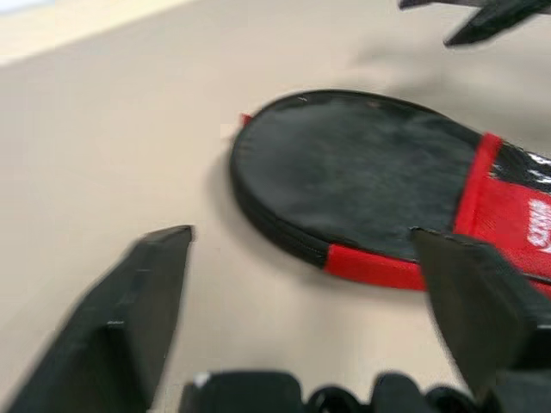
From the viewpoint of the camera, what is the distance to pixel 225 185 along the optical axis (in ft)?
0.790

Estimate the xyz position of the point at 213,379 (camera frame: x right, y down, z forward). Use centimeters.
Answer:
(-1.0, 2.7, 5.4)

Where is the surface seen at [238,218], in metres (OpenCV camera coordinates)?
(-0.024, 0.007, 0.218)

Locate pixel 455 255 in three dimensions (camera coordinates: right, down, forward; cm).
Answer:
(4.3, 1.2, 8.1)

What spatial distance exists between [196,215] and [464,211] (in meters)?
0.161

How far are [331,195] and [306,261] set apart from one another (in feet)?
0.148

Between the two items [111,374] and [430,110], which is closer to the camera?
[111,374]

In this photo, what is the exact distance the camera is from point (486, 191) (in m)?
0.201

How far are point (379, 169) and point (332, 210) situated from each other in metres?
0.053

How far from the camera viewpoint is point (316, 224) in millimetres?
184

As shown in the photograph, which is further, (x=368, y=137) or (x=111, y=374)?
(x=368, y=137)

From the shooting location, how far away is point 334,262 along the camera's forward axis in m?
0.170

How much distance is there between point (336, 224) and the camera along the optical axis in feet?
0.606

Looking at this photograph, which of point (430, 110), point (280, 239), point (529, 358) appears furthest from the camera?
point (430, 110)

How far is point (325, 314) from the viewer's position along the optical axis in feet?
0.558

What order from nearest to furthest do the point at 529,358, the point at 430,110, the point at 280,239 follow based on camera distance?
1. the point at 529,358
2. the point at 280,239
3. the point at 430,110

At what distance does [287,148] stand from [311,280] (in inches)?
3.82

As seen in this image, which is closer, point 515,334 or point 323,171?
point 515,334

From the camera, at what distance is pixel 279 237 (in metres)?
0.185

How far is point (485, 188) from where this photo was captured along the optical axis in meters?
0.203

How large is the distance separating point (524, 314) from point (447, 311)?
0.98 inches

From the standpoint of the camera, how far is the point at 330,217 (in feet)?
0.623

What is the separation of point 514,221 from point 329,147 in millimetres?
119
